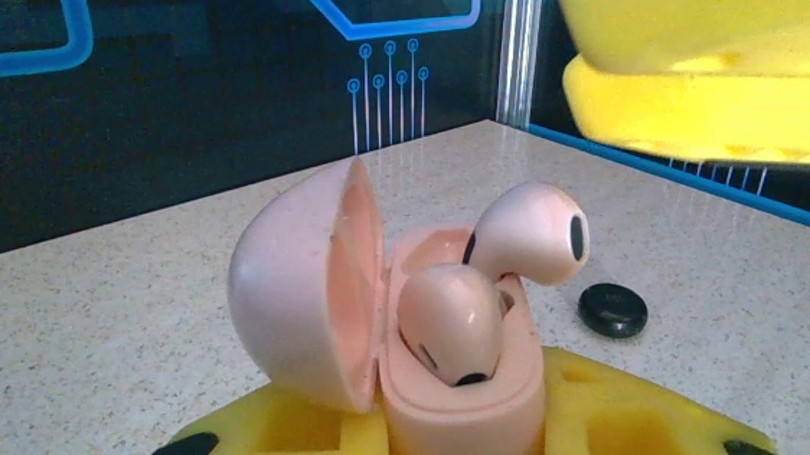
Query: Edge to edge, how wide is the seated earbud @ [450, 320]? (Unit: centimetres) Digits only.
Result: 1.3
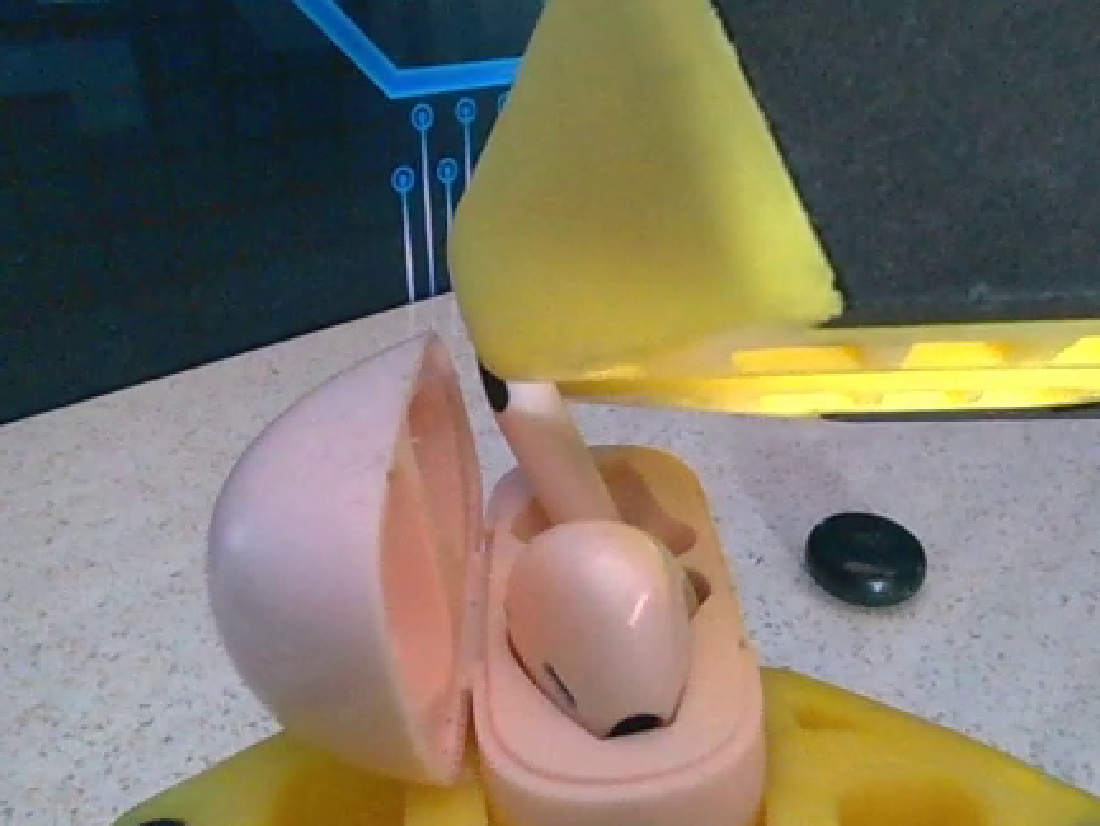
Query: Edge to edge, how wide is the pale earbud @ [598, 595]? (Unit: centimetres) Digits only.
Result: 1.3
